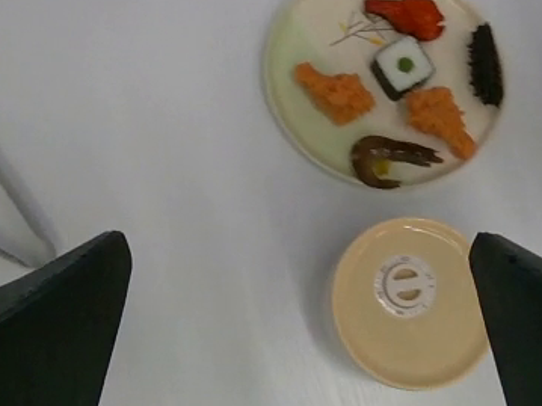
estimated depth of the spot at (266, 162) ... 483 millimetres
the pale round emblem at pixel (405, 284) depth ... 392 millimetres
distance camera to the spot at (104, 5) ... 512 millimetres
